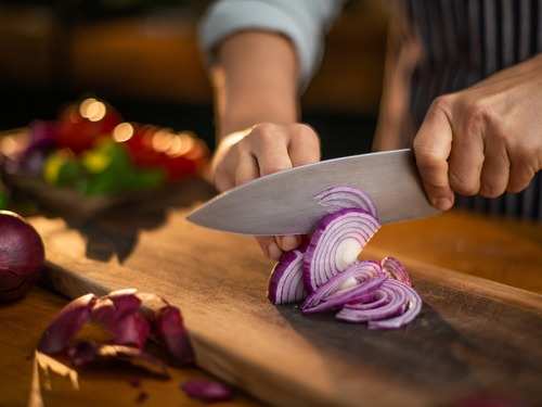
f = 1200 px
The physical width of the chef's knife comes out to 1.9 in.
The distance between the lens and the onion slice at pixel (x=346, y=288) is 34.8 in.
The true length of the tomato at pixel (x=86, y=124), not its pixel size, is 2.9 in.
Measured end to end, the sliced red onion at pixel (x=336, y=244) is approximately 2.7 in.
